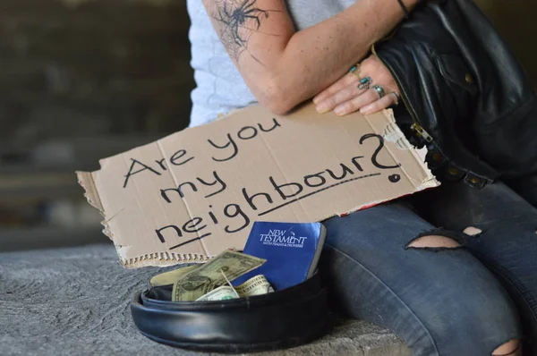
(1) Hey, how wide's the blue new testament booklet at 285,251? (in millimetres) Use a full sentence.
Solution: The breadth of the blue new testament booklet at 285,251 is about 68mm.
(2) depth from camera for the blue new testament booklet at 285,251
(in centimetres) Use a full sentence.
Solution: The blue new testament booklet at 285,251 is at a depth of 122.3cm.
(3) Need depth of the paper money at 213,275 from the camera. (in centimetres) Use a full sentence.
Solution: From where the picture was taken, the paper money at 213,275 is about 118.0cm away.
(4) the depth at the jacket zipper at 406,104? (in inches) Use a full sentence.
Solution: The jacket zipper at 406,104 sits 52.5in from the camera.
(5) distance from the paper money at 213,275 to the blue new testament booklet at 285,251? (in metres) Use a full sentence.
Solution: From the paper money at 213,275 to the blue new testament booklet at 285,251 it is 0.087m.
